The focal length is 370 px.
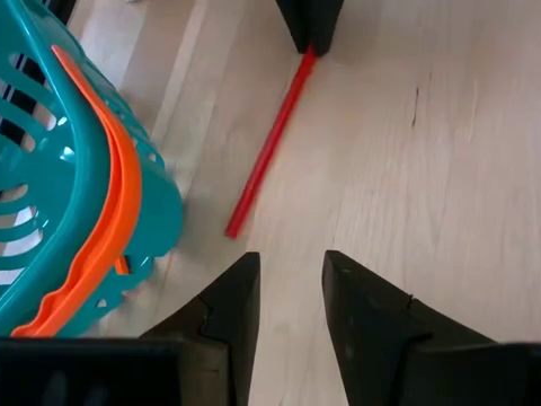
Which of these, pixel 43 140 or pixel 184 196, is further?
pixel 43 140

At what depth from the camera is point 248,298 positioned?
0.08 meters

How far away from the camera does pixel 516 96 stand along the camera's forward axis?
0.568ft

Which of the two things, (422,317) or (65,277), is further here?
(65,277)

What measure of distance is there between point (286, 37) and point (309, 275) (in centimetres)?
15.0

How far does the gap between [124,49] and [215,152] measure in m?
0.14

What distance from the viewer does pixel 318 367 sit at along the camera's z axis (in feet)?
0.56

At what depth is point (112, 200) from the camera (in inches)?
5.03

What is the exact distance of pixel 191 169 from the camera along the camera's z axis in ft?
0.76

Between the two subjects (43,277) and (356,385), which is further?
(43,277)

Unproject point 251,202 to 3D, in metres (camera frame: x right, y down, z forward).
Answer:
(-0.011, 0.000, 0.208)

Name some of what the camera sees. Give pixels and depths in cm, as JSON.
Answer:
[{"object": "red pencil", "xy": [272, 140], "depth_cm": 21.5}]

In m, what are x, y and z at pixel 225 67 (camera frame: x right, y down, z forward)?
(-0.030, -0.091, 0.245)

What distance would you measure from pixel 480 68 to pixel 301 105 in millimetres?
92

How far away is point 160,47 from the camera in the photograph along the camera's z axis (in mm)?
274

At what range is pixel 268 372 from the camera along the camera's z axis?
0.18 m

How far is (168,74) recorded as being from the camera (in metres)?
0.26

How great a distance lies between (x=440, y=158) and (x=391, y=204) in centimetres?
3.2
